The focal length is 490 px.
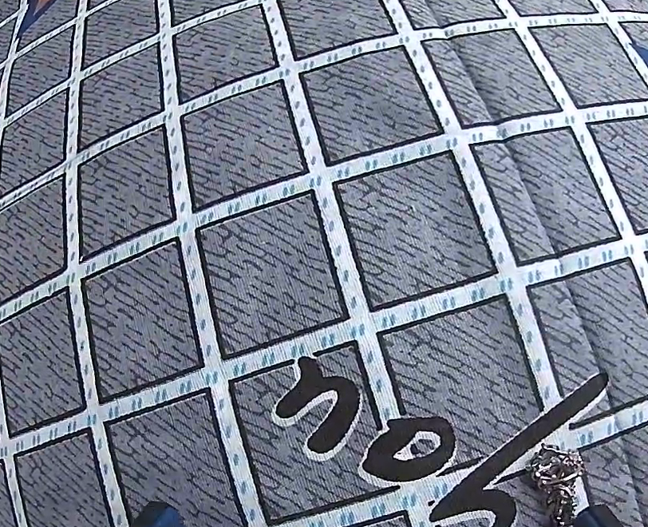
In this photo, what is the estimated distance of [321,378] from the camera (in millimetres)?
119

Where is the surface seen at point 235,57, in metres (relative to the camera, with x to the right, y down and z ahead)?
(-0.031, -0.072, 0.157)

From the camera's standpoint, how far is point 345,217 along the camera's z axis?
0.132 meters

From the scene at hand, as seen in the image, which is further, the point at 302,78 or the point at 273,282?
the point at 302,78

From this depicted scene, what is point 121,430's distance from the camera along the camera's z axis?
0.122 metres

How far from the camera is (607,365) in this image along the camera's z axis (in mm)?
109

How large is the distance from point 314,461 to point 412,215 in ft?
0.224

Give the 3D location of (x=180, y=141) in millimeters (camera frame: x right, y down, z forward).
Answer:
(-45, -40, 149)

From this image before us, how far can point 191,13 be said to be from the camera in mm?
171

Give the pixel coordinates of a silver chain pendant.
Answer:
(559,509)

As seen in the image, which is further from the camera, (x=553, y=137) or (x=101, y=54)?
(x=101, y=54)

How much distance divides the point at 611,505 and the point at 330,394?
0.257ft

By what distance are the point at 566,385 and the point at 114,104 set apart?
170 mm

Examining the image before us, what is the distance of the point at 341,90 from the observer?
147 mm

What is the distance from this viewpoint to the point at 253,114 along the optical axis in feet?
0.486

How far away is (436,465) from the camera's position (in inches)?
4.25

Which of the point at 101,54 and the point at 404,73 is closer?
the point at 404,73
